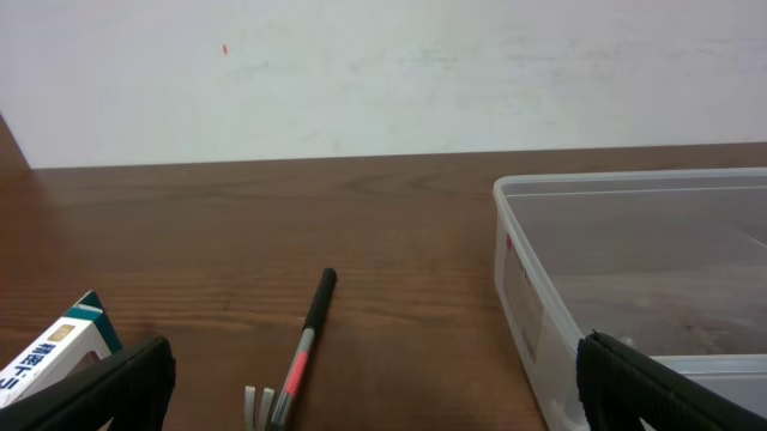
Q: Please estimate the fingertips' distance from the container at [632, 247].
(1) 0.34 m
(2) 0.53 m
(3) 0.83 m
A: 1
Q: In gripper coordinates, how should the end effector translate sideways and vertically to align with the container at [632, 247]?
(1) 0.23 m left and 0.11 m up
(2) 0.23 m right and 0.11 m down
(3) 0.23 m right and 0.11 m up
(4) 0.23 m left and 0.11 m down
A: 2
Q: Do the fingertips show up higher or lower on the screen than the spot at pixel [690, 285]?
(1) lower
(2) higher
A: 1
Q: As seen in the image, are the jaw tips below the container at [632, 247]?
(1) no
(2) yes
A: 2
